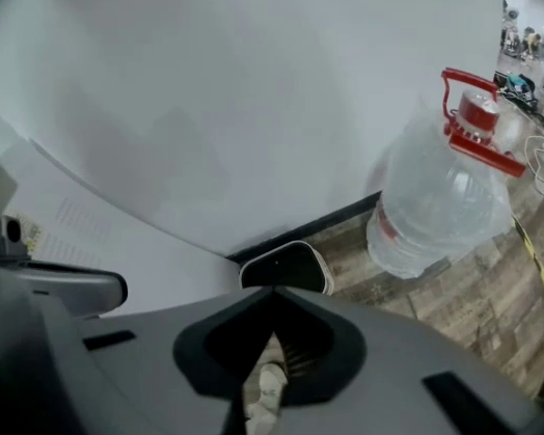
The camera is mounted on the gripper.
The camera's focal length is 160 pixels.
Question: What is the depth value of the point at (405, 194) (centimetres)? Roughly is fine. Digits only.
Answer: 25

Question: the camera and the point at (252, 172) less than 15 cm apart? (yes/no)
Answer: no

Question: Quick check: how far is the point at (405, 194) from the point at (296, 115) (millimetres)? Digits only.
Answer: 252

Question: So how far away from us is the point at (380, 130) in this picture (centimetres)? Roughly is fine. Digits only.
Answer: 29

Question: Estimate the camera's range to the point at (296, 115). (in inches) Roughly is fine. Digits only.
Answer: 10

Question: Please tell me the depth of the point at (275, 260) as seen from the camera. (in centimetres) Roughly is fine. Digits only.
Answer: 50

